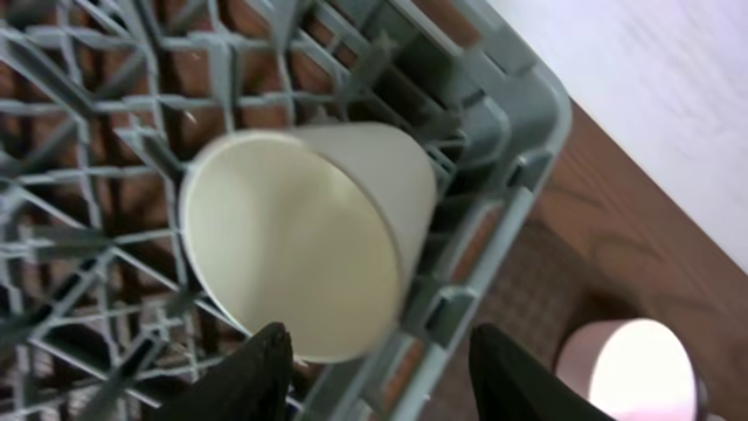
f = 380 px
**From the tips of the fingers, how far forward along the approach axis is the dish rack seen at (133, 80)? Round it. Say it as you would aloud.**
Sixteen centimetres

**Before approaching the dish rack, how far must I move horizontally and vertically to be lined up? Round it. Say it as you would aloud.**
Left by fourteen centimetres and up by four centimetres

